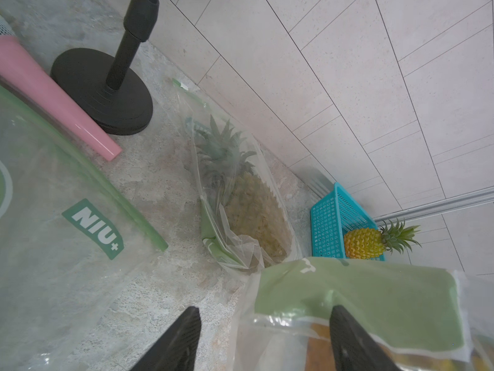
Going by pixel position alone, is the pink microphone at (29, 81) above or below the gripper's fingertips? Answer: The pink microphone at (29, 81) appears above the gripper's fingertips in the 2D image.
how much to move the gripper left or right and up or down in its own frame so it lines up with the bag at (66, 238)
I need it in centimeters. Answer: Shift 20.6 centimeters left and 4.6 centimeters down.
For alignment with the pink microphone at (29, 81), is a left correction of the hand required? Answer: Yes.
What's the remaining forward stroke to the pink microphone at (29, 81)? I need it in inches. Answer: 6.8 inches from the fingertips.
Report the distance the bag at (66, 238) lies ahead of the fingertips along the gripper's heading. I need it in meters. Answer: It's 0.108 meters.
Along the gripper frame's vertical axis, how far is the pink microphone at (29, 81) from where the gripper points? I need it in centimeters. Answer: The gripper should go 8.9 centimeters up.
